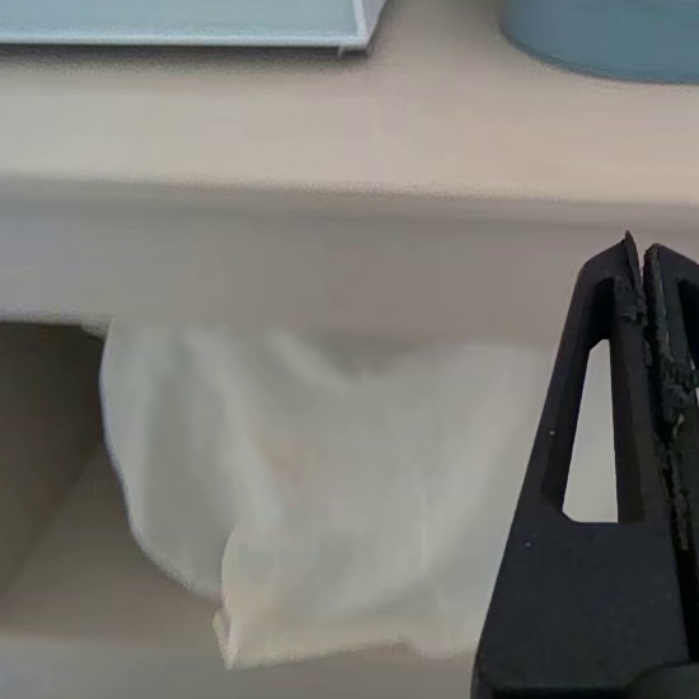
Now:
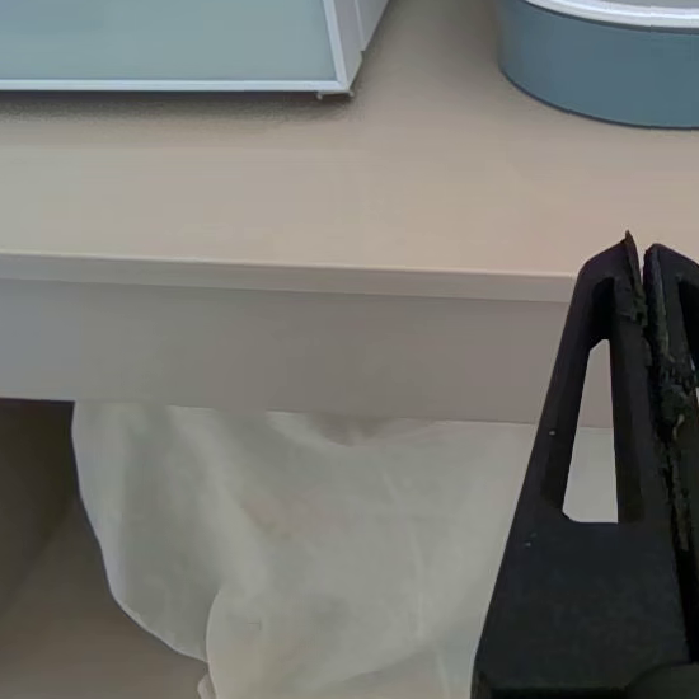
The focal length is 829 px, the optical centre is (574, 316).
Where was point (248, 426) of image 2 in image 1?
[266, 366]
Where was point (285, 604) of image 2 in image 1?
[296, 540]
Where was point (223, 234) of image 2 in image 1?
[258, 163]
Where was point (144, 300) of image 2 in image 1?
[188, 222]
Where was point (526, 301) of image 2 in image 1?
[526, 222]
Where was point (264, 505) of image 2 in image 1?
[279, 443]
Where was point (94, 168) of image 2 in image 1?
[140, 110]
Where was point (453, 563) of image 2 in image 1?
[454, 498]
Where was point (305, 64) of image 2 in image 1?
[328, 20]
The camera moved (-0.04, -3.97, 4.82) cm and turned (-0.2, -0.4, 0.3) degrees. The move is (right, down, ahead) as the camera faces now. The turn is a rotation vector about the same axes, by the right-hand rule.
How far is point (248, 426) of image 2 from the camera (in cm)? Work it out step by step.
Same point in image 1: (266, 366)
Lens distortion: small
Without the rotation = (266, 366) rotated by (0.2, 0.4, -0.3) degrees = (273, 365)
Parallax in y = 365 - 426 = -61 px
Pixels from centre = 365 - 316 = 49 px
Depth = (focal length · move down - pixels from centre · move ahead) / parallax = (829 · (-3.97) - 49 · 4.82) / (-61) = (-3291.13 - 236.18) / (-61) = -3527.31 / (-61) = 57.8 cm
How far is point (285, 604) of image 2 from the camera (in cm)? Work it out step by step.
Same point in image 1: (296, 540)
Lens distortion: small
Without the rotation = (296, 540) rotated by (0.2, 0.4, -0.3) degrees = (304, 538)
Parallax in y = 538 - 604 = -66 px
Pixels from centre = 538 - 316 = 222 px
Depth = (focal length · move down - pixels from centre · move ahead) / parallax = (829 · (-3.97) - 222 · 4.82) / (-66) = (-3291.13 - 1070.04) / (-66) = -4361.17 / (-66) = 66.1 cm
